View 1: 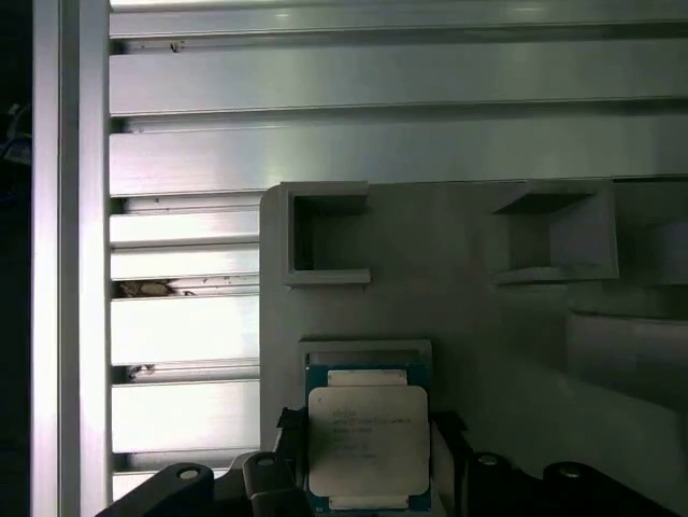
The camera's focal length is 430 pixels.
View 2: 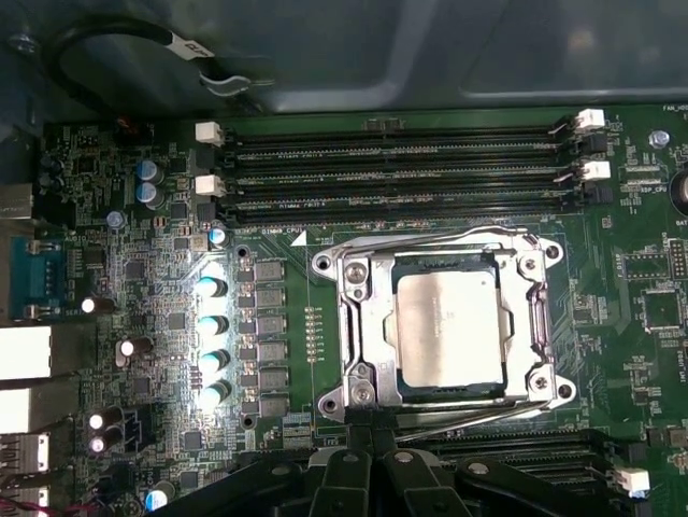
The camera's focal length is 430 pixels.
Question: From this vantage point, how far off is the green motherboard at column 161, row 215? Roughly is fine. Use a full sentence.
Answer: The distance from the camera to the green motherboard at column 161, row 215 is 7 inches.

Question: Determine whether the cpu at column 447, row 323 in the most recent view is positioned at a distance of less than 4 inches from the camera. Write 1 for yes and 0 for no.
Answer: 0

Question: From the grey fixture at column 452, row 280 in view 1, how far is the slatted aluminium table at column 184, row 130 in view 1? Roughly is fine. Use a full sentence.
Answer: The distance of the grey fixture at column 452, row 280 in view 1 from the slatted aluminium table at column 184, row 130 in view 1 is about 6 inches.

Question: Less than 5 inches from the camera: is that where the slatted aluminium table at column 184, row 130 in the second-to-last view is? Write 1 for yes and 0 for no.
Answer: 0

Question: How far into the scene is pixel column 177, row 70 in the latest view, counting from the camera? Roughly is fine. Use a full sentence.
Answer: The distance from the camera to pixel column 177, row 70 in the latest view is 6 inches.

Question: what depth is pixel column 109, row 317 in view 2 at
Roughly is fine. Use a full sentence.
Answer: Pixel column 109, row 317 in view 2 lies at roughly 7 inches from the camera.

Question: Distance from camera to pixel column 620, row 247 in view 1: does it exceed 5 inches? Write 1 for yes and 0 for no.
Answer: 1

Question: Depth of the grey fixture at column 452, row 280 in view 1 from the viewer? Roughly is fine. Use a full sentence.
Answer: Along the camera's viewing axis, the grey fixture at column 452, row 280 in view 1 is 8 inches out.

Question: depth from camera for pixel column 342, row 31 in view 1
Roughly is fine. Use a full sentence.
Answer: Measured from the camera, pixel column 342, row 31 in view 1 is 8 inches away.

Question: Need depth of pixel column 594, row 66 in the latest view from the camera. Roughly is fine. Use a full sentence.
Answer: In camera coordinates, pixel column 594, row 66 in the latest view has a depth of 6 inches.

